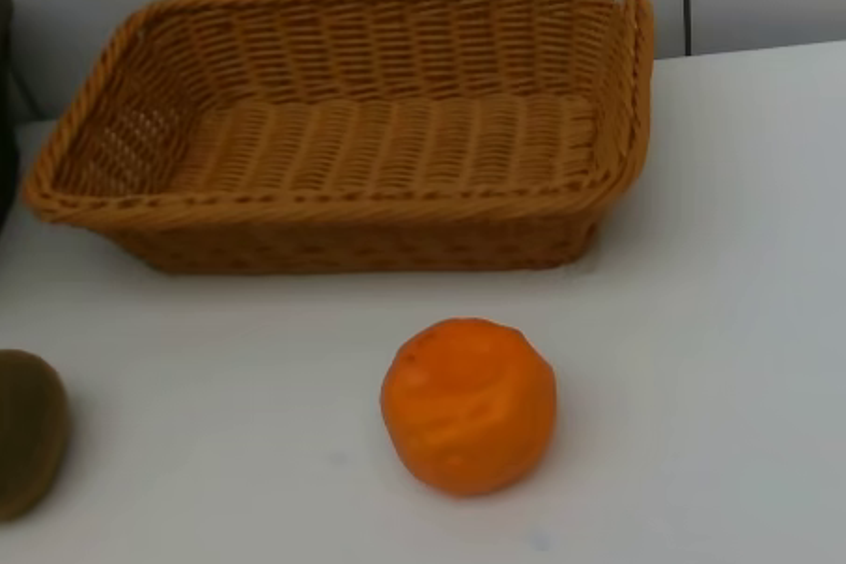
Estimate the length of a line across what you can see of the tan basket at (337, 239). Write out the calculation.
Real size ≈ 29.2 cm
Edge pixels: (41, 148), (649, 117)
Apparent size = √((649 - 41)² + (148 - 117)²) = 609 px
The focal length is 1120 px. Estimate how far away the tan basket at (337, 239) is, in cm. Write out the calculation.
Depth = focal length · real size / apparent size = 1120 · 29.2 / 609 = 53.7 cm
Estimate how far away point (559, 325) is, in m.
0.528
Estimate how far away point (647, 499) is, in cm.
45.5
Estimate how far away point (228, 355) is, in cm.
53.5
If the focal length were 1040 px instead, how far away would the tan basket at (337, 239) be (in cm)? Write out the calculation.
Depth = focal length · real size / apparent size = 1040 · 29.2 / 609 = 49.9 cm
